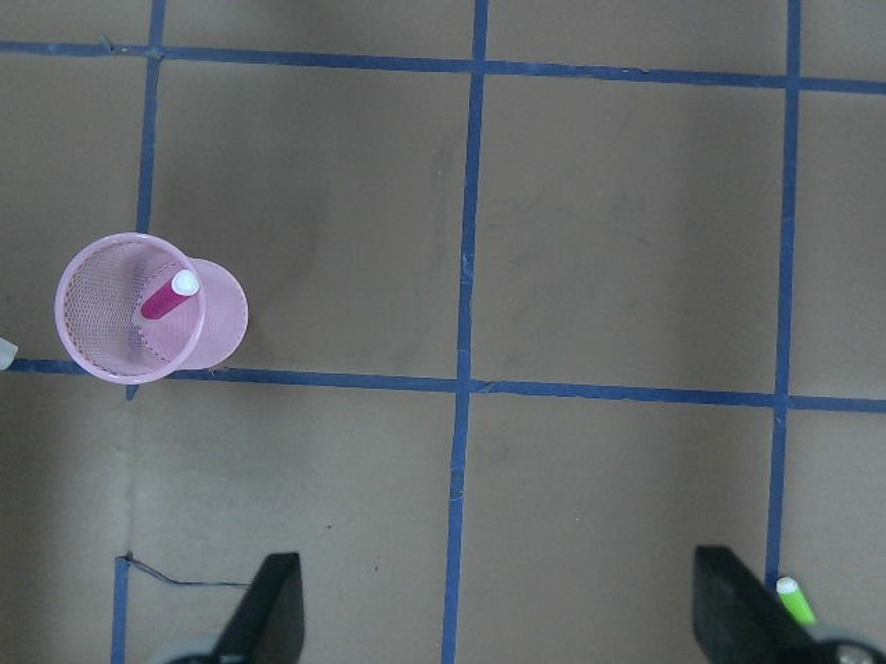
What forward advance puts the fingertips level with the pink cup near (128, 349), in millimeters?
286 millimeters
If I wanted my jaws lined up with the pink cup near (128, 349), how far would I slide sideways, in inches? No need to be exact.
Left by 9 inches
